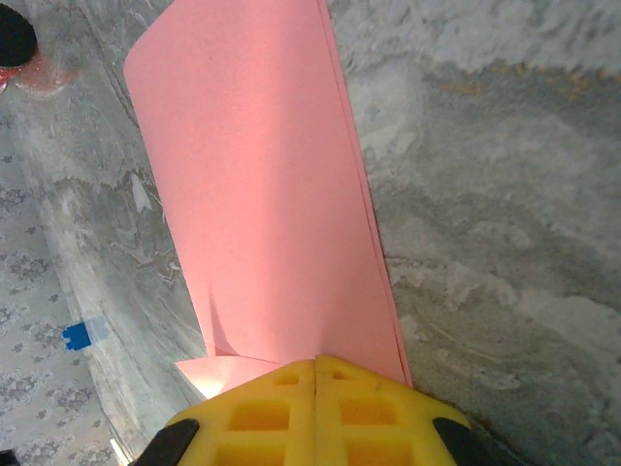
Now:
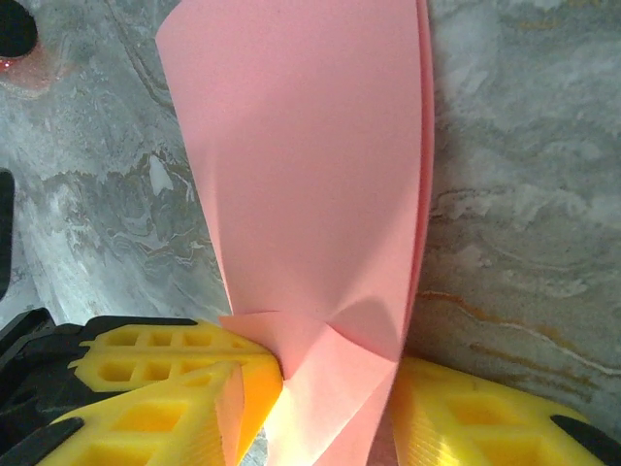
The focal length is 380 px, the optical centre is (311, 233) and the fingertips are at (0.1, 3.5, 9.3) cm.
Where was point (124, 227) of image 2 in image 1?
[118, 237]
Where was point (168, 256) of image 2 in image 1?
[153, 272]
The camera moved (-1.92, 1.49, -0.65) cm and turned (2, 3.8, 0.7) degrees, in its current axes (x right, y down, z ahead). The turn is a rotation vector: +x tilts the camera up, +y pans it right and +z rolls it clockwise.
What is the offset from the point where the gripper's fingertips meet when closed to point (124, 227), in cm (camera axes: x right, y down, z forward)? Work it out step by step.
In image 1: (118, 237)
Lens distortion: small
Without the rotation = (118, 237) rotated by (-2, -3.8, -0.7) degrees = (85, 253)
Shift in x = 85 - 124 = -39 px
Pixels from centre = 85 - 311 = -226 px
Depth = (focal length * move right - pixels from centre * move ahead) / shift = (380 * (-1.92) - (-226) * (-0.65)) / (-39) = (-729.6 - 146.9) / (-39) = -876.5 / (-39) = 22.5 cm
Right of the camera = (x - centre x) * depth / focal length = (124 - 311) * 22.5 / 380 = -11.1 cm
Down from the camera = (y - centre y) * depth / focal length = (227 - 233) * 22.5 / 380 = -0.4 cm
Offset = (right, down, depth) - fingertips = (-11.1, -0.4, 22.5) - (0.1, 3.5, 9.3) = (-11.2, -3.9, 13.2) cm
Would closing now pinch that exact spot? no
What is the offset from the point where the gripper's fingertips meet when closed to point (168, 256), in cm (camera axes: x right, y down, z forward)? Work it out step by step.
In image 1: (153, 272)
Lens distortion: small
Without the rotation = (153, 272) rotated by (-2, -3.8, -0.7) degrees = (122, 289)
Shift in x = 122 - 168 = -46 px
Pixels from centre = 122 - 311 = -189 px
Depth = (focal length * move right - pixels from centre * move ahead) / shift = (380 * (-1.92) - (-189) * (-0.65)) / (-46) = (-729.6 - 122.85) / (-46) = -852.45 / (-46) = 18.5 cm
Right of the camera = (x - centre x) * depth / focal length = (168 - 311) * 18.5 / 380 = -7.0 cm
Down from the camera = (y - centre y) * depth / focal length = (256 - 233) * 18.5 / 380 = 1.1 cm
Offset = (right, down, depth) - fingertips = (-7.0, 1.1, 18.5) - (0.1, 3.5, 9.3) = (-7.1, -2.4, 9.2) cm
Would closing now pinch that exact spot? no
